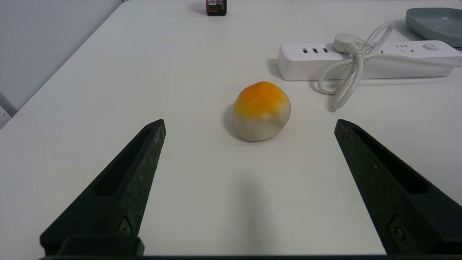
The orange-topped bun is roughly 0.054 m across.
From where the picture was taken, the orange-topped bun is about 0.213 m away.
